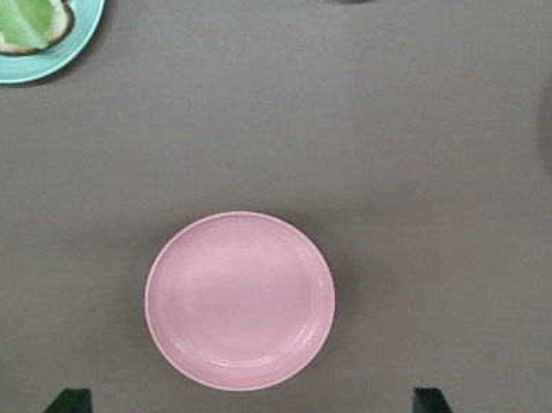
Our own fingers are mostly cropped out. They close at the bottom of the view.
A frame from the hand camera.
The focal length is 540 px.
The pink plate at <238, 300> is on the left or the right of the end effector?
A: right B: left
B: left
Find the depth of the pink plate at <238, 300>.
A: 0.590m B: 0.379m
A: 0.590m
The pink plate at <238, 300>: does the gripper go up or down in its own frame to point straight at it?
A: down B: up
A: down
